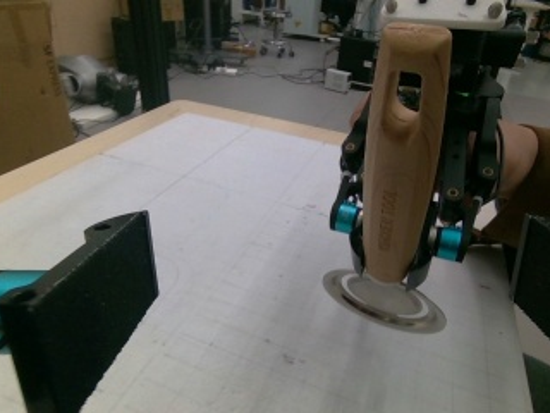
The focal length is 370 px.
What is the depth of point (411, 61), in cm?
11.3
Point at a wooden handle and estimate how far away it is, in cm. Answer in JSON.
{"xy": [406, 131], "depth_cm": 12.7}
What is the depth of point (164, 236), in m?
0.367
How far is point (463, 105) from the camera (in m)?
0.208
